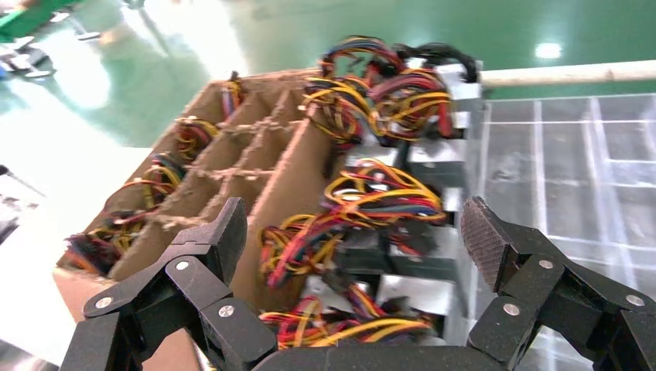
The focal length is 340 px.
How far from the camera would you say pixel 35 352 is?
0.71m

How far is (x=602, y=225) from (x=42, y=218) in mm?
1355

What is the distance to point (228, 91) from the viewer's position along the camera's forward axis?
58.0cm

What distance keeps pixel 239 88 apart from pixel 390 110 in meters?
0.33

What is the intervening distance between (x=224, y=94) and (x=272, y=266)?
1.157 feet

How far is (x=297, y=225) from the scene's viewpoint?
0.39 meters

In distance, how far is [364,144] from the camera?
43.7cm

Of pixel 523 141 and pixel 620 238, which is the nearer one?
pixel 620 238

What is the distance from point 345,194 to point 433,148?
0.481 ft

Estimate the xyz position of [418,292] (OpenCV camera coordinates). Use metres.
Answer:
(0.084, 0.099, 0.322)

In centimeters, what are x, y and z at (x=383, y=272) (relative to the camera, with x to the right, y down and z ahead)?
(5.2, 8.3, 33.6)

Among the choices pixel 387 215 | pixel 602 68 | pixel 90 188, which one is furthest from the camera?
pixel 90 188

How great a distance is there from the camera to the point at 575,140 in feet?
1.68

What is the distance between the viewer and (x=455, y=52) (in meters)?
0.45

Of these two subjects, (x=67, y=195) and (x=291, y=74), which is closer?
(x=291, y=74)

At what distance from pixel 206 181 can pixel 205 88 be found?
0.21 m

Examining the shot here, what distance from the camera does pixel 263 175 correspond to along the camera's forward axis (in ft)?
1.46

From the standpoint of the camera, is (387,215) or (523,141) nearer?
(387,215)

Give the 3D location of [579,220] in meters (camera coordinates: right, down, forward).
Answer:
(0.326, 0.041, 0.437)

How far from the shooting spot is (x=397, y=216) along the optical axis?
0.30 metres

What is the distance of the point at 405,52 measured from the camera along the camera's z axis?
48.8 cm

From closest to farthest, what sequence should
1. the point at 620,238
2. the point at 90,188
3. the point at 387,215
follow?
the point at 387,215 → the point at 620,238 → the point at 90,188

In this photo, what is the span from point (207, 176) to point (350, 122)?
223mm
